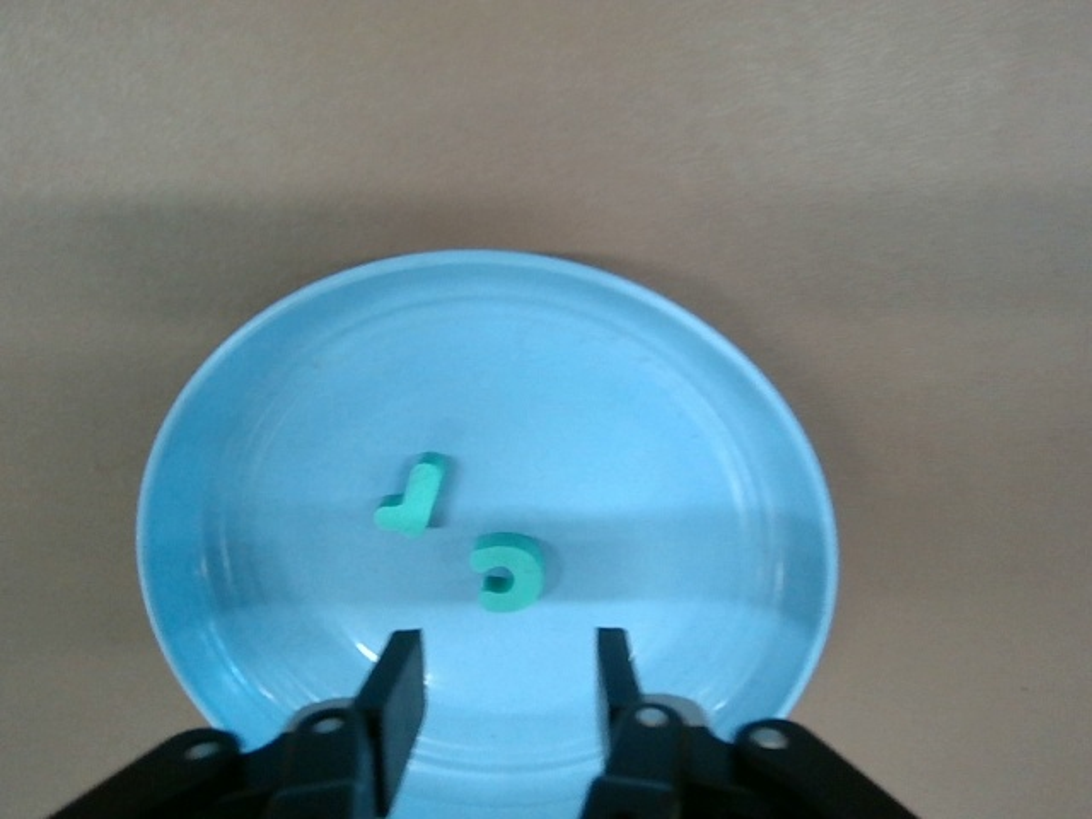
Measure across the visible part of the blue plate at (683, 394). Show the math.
Actual size ≈ 19.2 cm
Edges: (137, 534), (836, 534)
Size in pixels = 836 - 137 = 699 px
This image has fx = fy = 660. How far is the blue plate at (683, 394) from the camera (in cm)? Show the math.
Distance from the camera = focal length * actual size / size in pixels = 660 * 19.2 / 699 = 18.1 cm
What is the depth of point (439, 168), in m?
0.172
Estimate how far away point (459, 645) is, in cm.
22.0
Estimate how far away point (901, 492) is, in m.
0.204
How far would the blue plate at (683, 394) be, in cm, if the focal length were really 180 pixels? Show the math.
Distance from the camera = focal length * actual size / size in pixels = 180 * 19.2 / 699 = 4.9 cm
